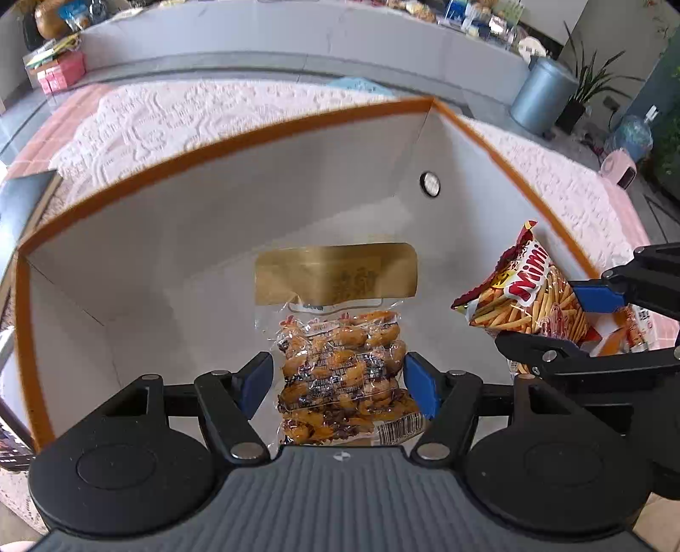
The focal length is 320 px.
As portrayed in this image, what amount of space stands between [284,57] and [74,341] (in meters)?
1.513

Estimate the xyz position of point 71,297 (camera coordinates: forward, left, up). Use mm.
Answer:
(147, 172, -8)

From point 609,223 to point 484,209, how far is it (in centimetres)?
36.7

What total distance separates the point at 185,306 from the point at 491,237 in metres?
0.230

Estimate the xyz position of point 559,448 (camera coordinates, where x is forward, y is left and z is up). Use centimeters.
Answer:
(5.0, -4.8, -3.6)

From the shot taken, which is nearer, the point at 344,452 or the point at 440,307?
the point at 344,452

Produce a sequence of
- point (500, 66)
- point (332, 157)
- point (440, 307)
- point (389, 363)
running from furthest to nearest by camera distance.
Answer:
1. point (500, 66)
2. point (440, 307)
3. point (332, 157)
4. point (389, 363)

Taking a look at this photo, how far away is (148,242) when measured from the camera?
0.533 feet

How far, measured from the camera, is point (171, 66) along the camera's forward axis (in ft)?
3.584

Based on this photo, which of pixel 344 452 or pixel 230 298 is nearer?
pixel 344 452

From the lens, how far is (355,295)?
0.151m

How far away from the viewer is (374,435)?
12.8 centimetres

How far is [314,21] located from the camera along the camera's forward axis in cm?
105.3

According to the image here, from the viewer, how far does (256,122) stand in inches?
12.67

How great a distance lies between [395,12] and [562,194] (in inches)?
49.50

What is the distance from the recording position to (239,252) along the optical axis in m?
0.230

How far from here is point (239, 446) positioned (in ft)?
0.201

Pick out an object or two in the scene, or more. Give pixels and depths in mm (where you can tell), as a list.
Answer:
- grey lidded trash bin (539,95): 1078 mm
- long low white media console (271,38): 1131 mm
- potted plant (588,91)
- polished grey floor (501,108): 1292 mm
- big water jug (636,133)
